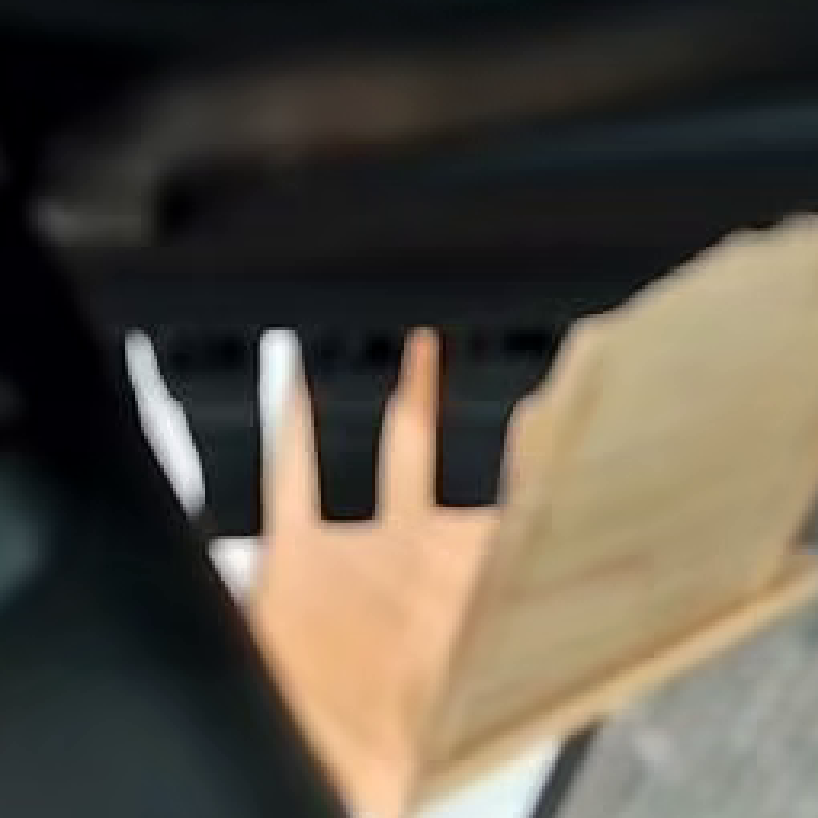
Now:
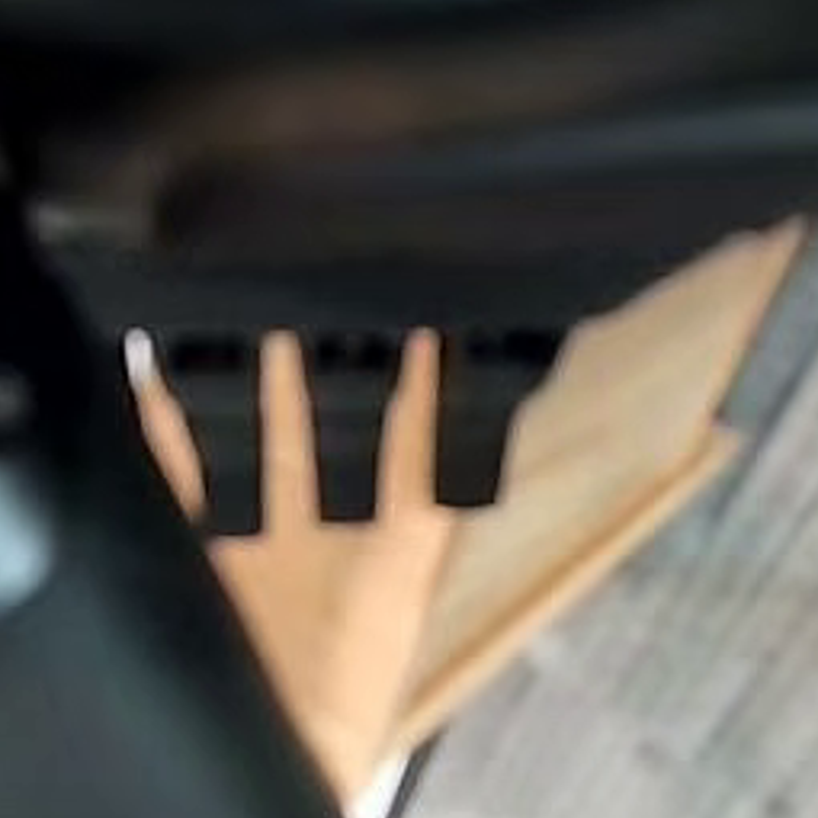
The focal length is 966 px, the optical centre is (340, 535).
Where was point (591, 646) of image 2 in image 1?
[698, 749]
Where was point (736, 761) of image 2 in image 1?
out of view
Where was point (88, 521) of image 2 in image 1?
on the gripper
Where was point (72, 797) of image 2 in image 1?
on the gripper
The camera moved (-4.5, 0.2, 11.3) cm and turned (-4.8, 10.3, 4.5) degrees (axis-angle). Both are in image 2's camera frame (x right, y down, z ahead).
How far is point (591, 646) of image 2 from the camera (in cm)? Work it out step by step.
Same point in image 1: (698, 749)
Lens distortion: small
With the camera's turn undone = (698, 749) rotated by (4.8, -10.3, -4.5) degrees = (519, 637)
Parallax in x = 519 − 591 = -72 px
Pixels from centre = 519 − 340 = 179 px
Depth = (focal length × move right − pixels from centre × move ahead) ÷ parallax = (966 × (-4.5) − 179 × 11.3) ÷ (-72) = (-4347 − 2022.7) ÷ (-72) = -6369.7 ÷ (-72) = 88.5 cm
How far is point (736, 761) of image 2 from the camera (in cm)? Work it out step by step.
Same point in image 1: out of view, so can't triangulate
Depth ≈ 83.1 cm
